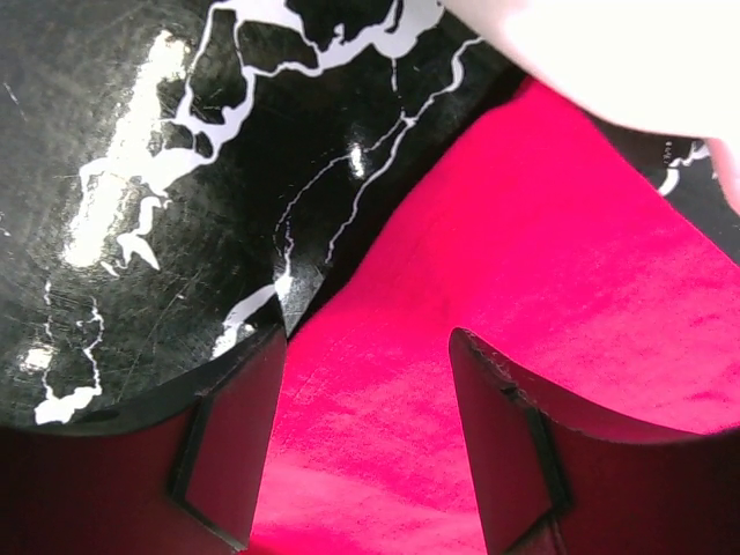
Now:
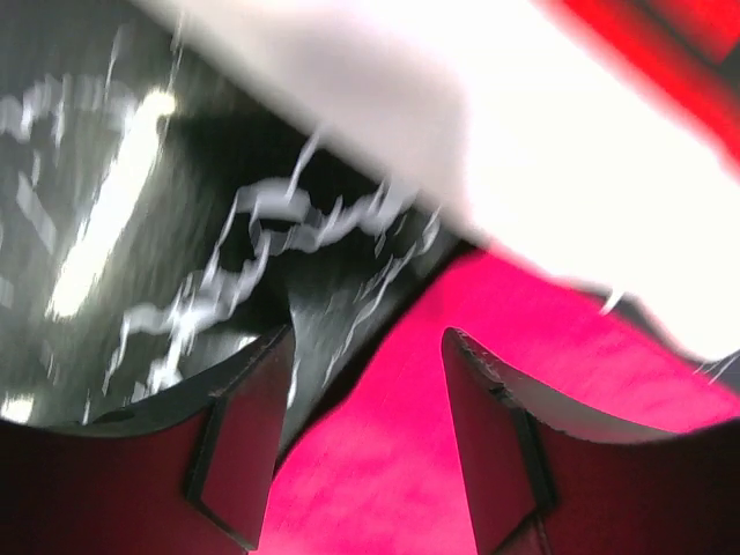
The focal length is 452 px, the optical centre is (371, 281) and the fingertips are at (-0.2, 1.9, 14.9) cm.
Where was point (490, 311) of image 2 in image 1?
[527, 181]
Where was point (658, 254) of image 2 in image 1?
out of view
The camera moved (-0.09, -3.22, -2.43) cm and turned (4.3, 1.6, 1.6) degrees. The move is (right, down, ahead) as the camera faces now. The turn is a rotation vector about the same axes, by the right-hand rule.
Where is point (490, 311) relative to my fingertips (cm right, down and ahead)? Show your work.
Same point in image 1: (527, 181)
Lens distortion: small
Corrected for the turn = (527, 181) rotated by (-4.3, -1.6, -1.6) degrees = (509, 213)
Shift in y = 213 - 311 = -98 px
Pixels from centre = 213 - 281 = -68 px
Depth = (focal length * move down - pixels from centre * move ahead) / shift = (452 * (-3.22) - (-68) * (-2.43)) / (-98) = (-1455.44 - 165.24) / (-98) = -1620.68 / (-98) = 16.5 cm
Right of the camera = (x - centre x) * depth / focal length = (490 - 371) * 16.5 / 452 = 4.3 cm
Down from the camera = (y - centre y) * depth / focal length = (311 - 281) * 16.5 / 452 = 1.1 cm
From the fingertips = (right, down, depth) - fingertips = (4.3, 1.1, 16.5) - (-0.2, 1.9, 14.9) = (4.5, -0.8, 1.6) cm
Would closing now pinch that exact spot? no
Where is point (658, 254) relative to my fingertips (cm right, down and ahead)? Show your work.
Same point in image 1: out of view, so can't triangulate
Depth by eye: about 13.4 cm
Right of the camera = (x - centre x) * depth / focal length = (658 - 371) * 13.4 / 452 = 8.5 cm
Down from the camera = (y - centre y) * depth / focal length = (254 - 281) * 13.4 / 452 = -0.8 cm
From the fingertips = (right, down, depth) - fingertips = (8.5, -0.8, 13.4) - (-0.2, 1.9, 14.9) = (8.7, -2.7, -1.5) cm
Would closing now pinch that exact spot? no
